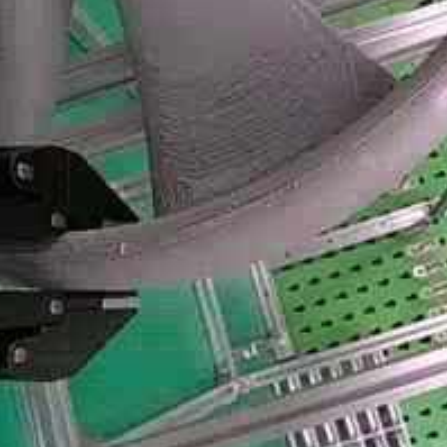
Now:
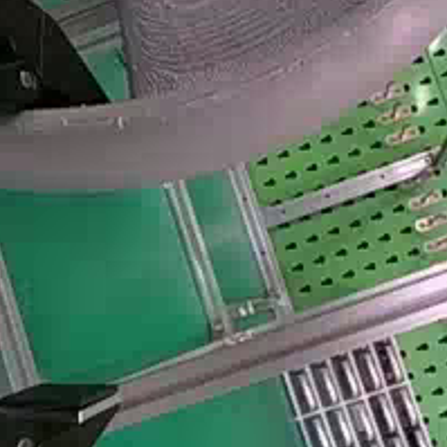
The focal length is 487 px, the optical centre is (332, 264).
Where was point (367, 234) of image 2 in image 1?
[367, 279]
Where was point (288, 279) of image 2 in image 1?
[289, 319]
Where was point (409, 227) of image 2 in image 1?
[408, 273]
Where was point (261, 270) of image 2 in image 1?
[264, 311]
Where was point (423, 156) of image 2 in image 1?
[422, 205]
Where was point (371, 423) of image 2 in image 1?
out of view
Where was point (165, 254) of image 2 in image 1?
[178, 301]
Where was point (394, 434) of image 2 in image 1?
out of view
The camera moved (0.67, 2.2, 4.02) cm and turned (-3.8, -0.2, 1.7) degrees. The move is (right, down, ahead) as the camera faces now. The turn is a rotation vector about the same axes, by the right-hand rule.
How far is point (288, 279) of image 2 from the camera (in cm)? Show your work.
Match in image 1: (289, 319)
Lens distortion: small
Corrected for the turn = (289, 319) rotated by (3.8, 0.2, -1.7) degrees = (292, 288)
Disparity in y = 288 - 279 = 9 px, too small to triangulate
Estimated depth ~ 106.9 cm
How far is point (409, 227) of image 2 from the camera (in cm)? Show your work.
Match in image 1: (408, 273)
Lens distortion: small
Corrected for the turn = (408, 273) rotated by (3.8, 0.2, -1.7) degrees = (410, 238)
Disparity in y = 238 - 227 = 11 px
Pixels from centre = 238 - 264 = -26 px
Depth = (focal length * move down - pixels from centre * move ahead) / disparity = (487 * 2.2 - (-26) * 4.02) / 11 = (1071.4 - (-104.52)) / 11 = 1175.92 / 11 = 106.9 cm
